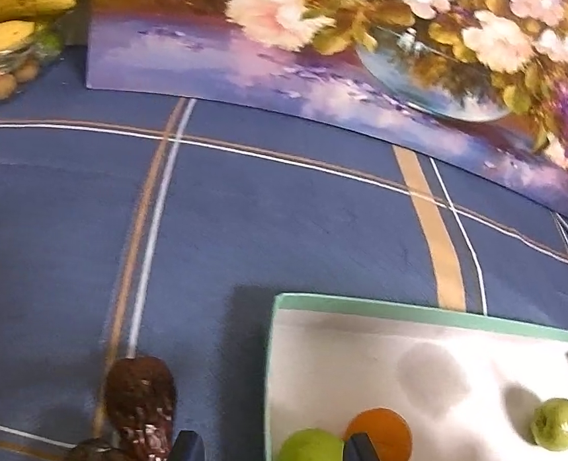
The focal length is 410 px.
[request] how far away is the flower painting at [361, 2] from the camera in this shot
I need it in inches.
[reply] Looks like 12.0 in.
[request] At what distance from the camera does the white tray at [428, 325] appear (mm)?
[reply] That's 237 mm.
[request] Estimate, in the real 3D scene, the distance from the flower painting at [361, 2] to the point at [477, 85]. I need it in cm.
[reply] Close to 13.6 cm.
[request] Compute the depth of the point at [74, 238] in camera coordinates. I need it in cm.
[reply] It's 22.4 cm away.
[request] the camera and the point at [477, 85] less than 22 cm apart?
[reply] no
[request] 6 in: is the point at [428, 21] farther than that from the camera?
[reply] yes
